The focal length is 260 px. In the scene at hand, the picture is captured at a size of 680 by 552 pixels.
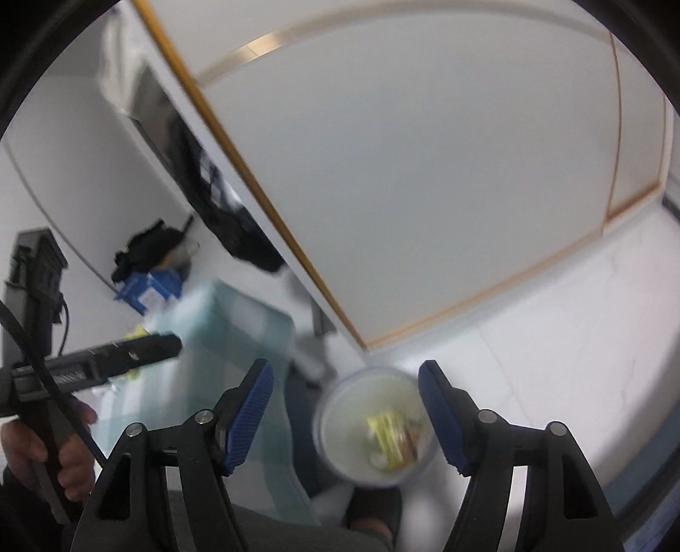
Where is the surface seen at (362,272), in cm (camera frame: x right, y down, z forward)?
(2.6, -3.4, 40.7)

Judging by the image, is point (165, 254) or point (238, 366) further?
point (165, 254)

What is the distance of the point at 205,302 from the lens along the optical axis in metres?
0.375

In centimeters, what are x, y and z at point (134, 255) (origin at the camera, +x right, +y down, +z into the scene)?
(-114.5, -20.9, 106.9)

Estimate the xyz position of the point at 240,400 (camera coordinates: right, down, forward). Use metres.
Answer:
(-0.037, 0.037, 0.082)

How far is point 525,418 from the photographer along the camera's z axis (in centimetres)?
43.4

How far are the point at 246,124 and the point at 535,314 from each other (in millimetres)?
729

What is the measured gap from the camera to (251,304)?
45.8 centimetres

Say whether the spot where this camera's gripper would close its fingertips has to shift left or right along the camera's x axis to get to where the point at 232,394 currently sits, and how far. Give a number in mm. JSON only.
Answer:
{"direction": "left", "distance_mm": 42}

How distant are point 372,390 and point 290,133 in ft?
1.414

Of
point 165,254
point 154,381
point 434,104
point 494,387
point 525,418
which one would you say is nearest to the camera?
point 434,104

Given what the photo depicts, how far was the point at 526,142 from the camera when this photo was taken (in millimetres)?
280

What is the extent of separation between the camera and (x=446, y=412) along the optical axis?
78mm

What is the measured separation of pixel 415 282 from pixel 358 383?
202mm

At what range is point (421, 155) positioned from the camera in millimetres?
285

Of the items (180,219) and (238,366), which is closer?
(238,366)

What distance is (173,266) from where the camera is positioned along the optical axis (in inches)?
56.50

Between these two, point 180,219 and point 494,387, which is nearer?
point 494,387

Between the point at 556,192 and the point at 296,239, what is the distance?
0.488 meters

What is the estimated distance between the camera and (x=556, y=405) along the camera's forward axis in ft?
1.344

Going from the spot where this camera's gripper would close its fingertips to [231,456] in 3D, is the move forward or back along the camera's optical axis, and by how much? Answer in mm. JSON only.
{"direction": "back", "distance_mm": 66}

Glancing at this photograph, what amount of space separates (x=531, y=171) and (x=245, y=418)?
1.589 feet

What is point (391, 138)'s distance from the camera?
26.3 cm

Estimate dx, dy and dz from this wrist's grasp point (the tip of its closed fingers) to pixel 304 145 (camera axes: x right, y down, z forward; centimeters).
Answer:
(-4.7, -19.8, 12.3)

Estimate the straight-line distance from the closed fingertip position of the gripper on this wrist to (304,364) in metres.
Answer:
0.441

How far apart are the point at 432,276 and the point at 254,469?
429 millimetres

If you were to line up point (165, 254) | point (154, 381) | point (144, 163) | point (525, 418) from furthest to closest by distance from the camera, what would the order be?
point (144, 163)
point (165, 254)
point (525, 418)
point (154, 381)
